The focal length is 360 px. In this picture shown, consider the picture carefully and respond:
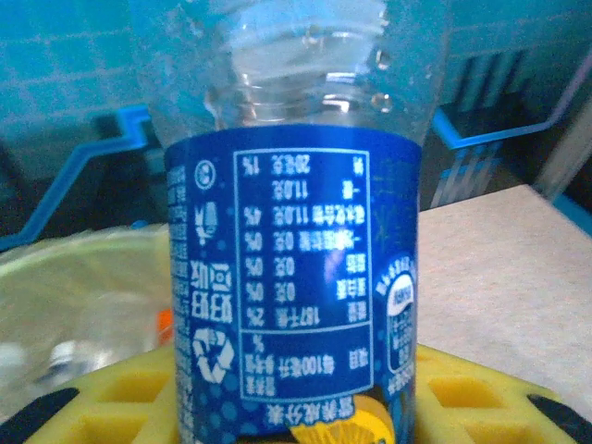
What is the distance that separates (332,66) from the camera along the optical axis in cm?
6.4

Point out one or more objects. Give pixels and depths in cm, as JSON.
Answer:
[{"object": "bag-lined bin", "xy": [74, 296], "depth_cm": 29.7}, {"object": "orange cap", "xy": [164, 324], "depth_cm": 35.2}]

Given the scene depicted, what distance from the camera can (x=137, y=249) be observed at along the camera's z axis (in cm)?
28.6

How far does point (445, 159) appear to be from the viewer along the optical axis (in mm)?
620

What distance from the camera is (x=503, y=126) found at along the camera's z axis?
61.3 cm

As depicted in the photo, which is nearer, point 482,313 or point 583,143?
point 482,313

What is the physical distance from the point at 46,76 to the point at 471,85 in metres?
0.533

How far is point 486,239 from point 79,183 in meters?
0.651

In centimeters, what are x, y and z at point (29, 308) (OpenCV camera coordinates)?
(-20.5, 6.7, 27.4)

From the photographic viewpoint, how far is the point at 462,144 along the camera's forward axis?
0.609 metres

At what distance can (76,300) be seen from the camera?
0.987 feet

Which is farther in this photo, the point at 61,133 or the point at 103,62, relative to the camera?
the point at 61,133

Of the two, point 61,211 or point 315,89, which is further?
point 61,211

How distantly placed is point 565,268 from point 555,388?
228 millimetres

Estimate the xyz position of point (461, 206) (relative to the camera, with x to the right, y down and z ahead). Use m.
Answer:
(0.327, -0.029, 0.711)

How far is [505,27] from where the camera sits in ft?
1.560

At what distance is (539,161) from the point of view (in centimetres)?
72.3

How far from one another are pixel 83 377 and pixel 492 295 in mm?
621
